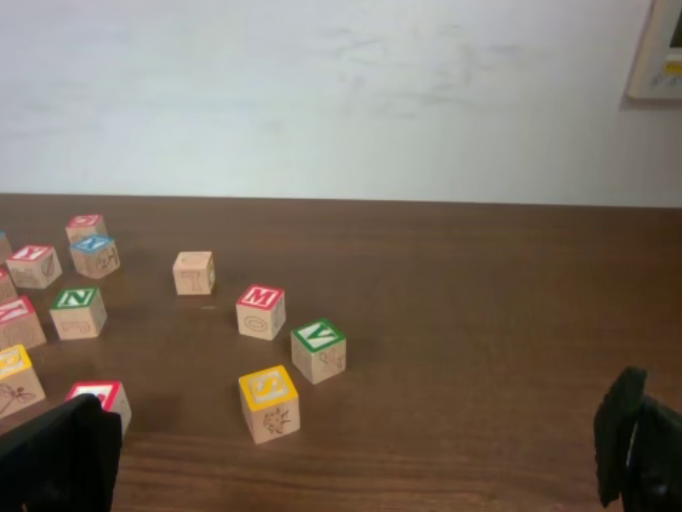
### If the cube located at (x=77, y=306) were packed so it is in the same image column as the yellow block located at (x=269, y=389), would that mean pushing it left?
no

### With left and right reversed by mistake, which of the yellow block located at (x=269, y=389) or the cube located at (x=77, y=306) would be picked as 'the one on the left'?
the yellow block

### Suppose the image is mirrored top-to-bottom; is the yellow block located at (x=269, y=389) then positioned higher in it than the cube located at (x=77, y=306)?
yes

